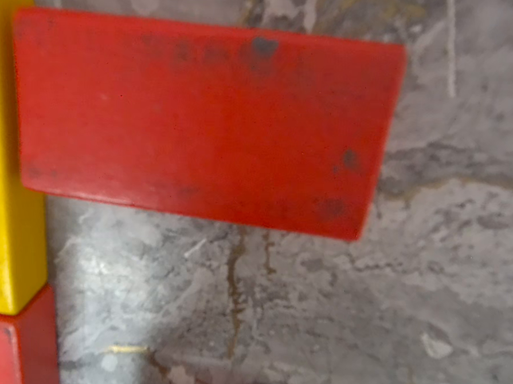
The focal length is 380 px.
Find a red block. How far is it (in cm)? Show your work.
Position in the image: (214, 122)
Endpoints: (19, 102), (384, 143)
Size in pixels = √((384 − 19)² + (143 − 102)²) = 367 px
Physical size ≈ 6.0 cm
Distance from the camera = focal length × physical size / size in pixels = 380 × 6.0 / 367 = 6.2 cm
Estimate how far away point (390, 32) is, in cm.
6.7
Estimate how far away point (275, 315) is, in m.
0.088
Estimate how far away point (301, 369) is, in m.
0.092
